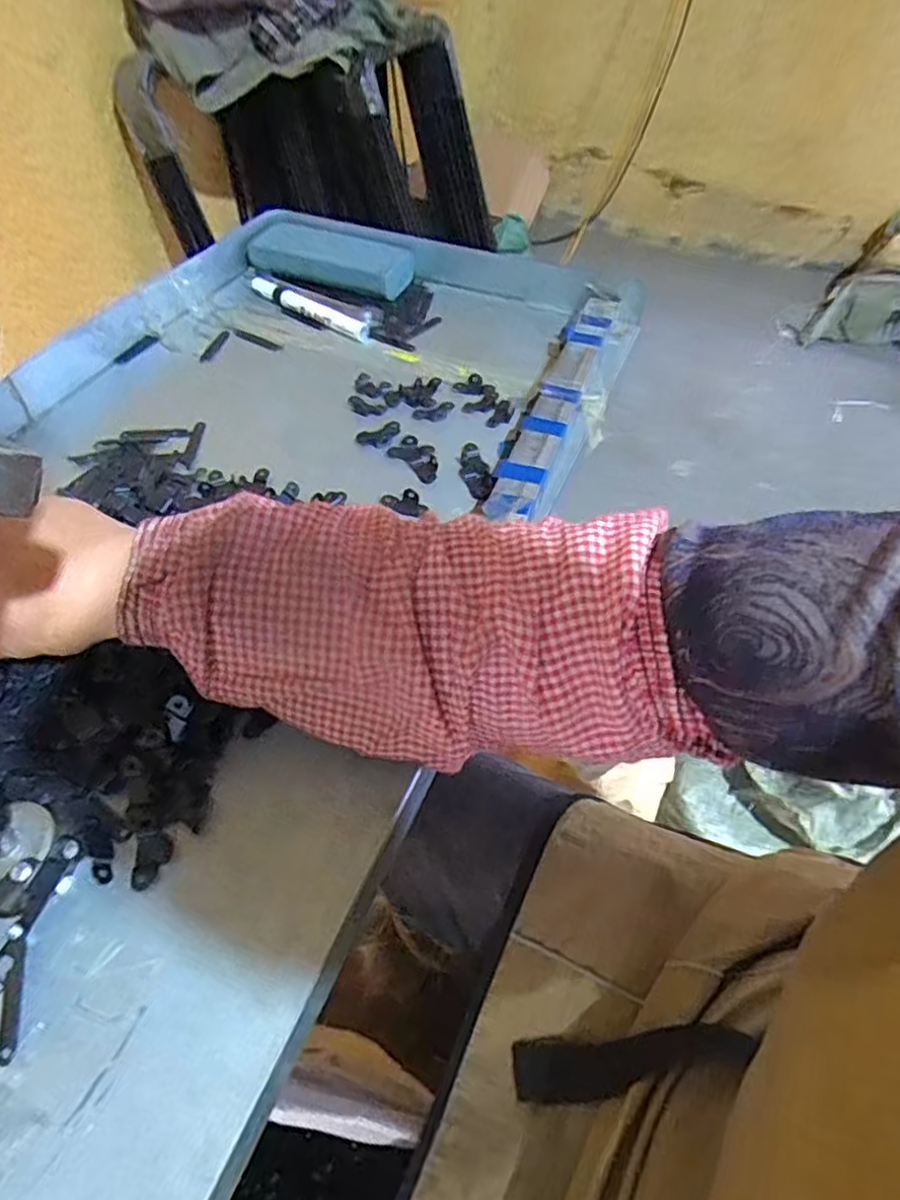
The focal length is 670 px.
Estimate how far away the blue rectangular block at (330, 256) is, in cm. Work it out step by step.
Edges: (250, 242), (415, 275)
True span across the line of sight ≈ 16.4 cm
Span in the image = √((415 - 250)² + (275 - 242)²) = 168 px
Distance = focal length · true span / span in the image = 670 · 16.4 / 168 = 65.4 cm
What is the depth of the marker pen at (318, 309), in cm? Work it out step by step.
Edges: (250, 283), (371, 332)
True span across the line of sight ≈ 12.0 cm
Span in the image = √((371 - 250)² + (332 - 283)²) = 131 px
Distance = focal length · true span / span in the image = 670 · 12.0 / 131 = 61.4 cm
